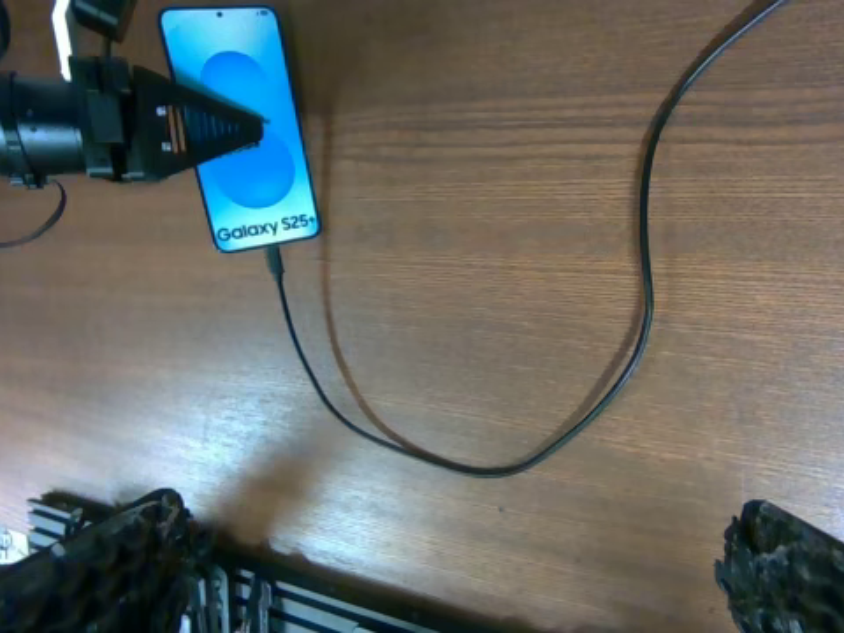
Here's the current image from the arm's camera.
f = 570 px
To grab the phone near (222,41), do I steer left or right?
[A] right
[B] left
B
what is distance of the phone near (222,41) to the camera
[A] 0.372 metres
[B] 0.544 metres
A
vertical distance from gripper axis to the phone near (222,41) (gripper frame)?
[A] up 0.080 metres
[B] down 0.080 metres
A
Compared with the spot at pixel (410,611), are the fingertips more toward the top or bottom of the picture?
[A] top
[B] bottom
A
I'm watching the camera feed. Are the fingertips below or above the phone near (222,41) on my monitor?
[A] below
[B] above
A
